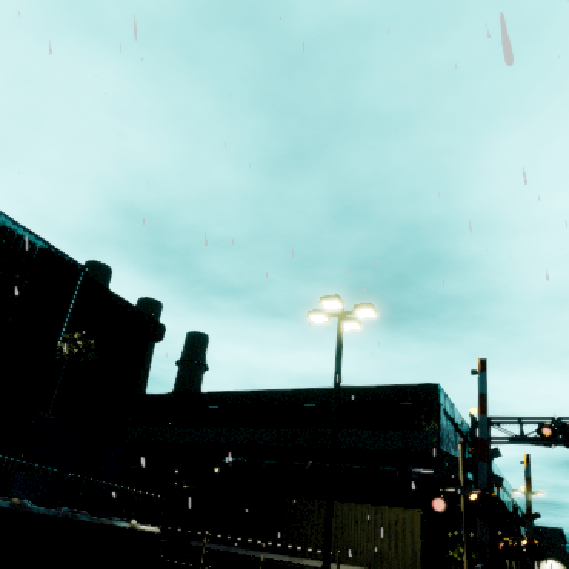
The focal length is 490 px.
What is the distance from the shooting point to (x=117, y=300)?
20573 millimetres

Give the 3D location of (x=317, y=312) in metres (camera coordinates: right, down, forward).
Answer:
(1.11, 1.14, 18.11)

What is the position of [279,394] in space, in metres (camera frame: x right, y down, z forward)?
(-0.49, 7.05, 30.62)

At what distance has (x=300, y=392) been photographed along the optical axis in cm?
3000

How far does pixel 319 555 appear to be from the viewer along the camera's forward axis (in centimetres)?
2068

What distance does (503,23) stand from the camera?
5.29 ft

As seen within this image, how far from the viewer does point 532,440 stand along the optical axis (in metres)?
22.3

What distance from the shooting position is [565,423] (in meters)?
21.7

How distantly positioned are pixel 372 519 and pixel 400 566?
77.6 inches

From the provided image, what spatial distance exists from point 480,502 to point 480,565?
4.79ft

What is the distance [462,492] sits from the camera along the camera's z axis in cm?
1309

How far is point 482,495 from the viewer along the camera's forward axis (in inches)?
504

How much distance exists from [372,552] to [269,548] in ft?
15.5

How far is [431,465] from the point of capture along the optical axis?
24.8 metres

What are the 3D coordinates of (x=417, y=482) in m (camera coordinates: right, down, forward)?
(6.13, 9.45, 23.50)
